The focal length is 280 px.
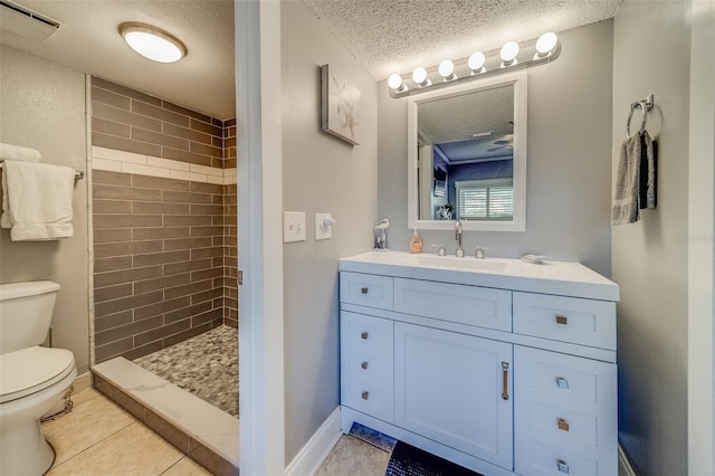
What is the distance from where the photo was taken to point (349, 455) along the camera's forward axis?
1.35 m

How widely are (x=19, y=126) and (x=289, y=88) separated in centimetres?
167

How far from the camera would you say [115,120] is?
1.96m

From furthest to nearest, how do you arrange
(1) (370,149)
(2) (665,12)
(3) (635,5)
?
(1) (370,149) > (3) (635,5) > (2) (665,12)

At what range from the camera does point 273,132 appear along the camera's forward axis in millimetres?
1021

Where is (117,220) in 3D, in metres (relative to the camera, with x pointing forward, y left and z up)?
(1.99, 1.73, 0.13)

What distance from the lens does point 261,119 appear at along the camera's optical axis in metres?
0.98

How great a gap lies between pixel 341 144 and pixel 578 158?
1241 mm

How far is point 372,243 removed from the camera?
1.87 meters

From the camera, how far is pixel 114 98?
1.96m

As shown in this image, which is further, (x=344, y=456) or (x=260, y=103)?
(x=344, y=456)

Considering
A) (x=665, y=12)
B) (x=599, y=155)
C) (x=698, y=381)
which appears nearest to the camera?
(x=698, y=381)

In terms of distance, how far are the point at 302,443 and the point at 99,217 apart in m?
1.97

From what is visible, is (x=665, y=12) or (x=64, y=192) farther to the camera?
(x=64, y=192)

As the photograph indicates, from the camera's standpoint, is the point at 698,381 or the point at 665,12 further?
the point at 665,12

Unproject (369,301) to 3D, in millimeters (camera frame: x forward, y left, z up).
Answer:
(1396, -59, -319)

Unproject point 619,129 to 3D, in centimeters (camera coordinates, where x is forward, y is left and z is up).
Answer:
(128, -121, 50)

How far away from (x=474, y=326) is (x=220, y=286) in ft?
7.99

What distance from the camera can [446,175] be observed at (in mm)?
1747

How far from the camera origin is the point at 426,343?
1.27 m

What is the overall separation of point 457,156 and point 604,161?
2.34 feet

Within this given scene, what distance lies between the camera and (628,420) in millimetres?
1183

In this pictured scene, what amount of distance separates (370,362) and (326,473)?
19.7 inches
